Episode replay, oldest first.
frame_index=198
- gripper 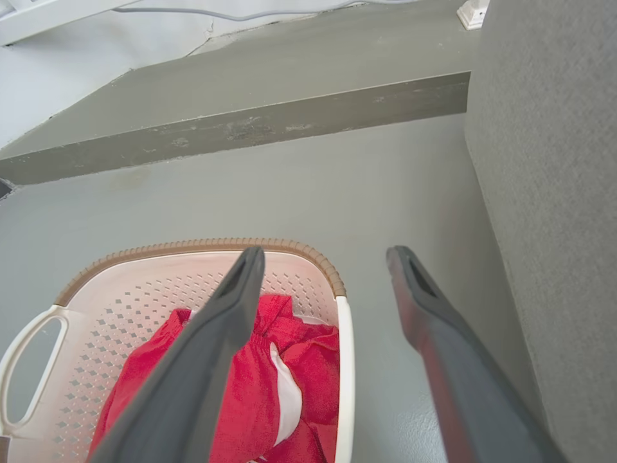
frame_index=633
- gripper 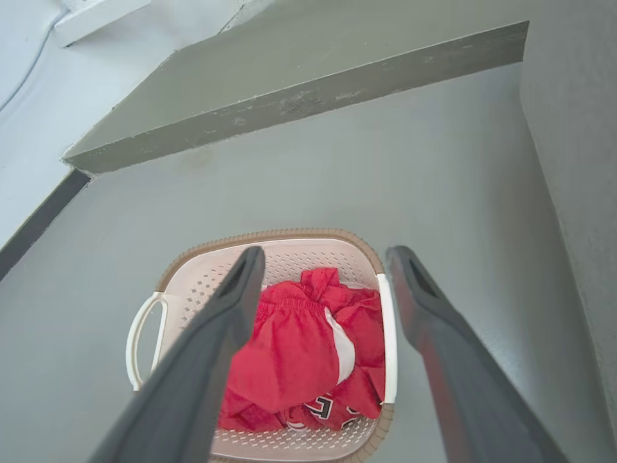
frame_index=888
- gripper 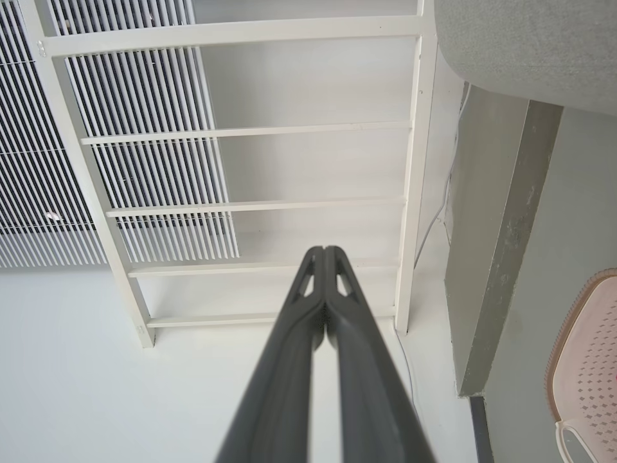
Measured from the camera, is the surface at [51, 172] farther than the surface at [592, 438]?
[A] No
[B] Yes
B
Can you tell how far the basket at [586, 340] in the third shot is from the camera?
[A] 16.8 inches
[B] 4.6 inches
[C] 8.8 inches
A
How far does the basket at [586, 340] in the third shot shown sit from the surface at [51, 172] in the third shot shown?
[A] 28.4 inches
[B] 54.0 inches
B
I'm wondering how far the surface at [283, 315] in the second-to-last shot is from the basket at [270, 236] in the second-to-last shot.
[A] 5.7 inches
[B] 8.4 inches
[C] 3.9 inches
C
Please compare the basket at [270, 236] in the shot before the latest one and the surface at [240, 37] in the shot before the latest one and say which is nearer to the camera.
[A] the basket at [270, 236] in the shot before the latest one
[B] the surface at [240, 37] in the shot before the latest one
A
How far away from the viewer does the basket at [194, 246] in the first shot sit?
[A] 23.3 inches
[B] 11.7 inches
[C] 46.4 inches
B
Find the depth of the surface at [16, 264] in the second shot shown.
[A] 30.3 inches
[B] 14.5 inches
A
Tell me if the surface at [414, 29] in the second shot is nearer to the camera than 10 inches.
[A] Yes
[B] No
B
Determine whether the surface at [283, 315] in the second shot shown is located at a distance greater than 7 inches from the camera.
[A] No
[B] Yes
B
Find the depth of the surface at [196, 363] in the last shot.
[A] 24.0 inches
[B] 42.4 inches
B
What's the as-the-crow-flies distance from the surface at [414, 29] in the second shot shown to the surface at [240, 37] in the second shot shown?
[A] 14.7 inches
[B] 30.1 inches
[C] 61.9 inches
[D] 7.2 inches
A
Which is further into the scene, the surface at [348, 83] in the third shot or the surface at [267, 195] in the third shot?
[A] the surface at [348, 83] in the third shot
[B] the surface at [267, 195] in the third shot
B
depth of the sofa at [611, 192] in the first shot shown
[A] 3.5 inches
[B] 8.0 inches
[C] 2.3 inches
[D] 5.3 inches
D
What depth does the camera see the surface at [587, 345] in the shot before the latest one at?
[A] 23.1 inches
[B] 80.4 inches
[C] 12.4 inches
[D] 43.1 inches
C
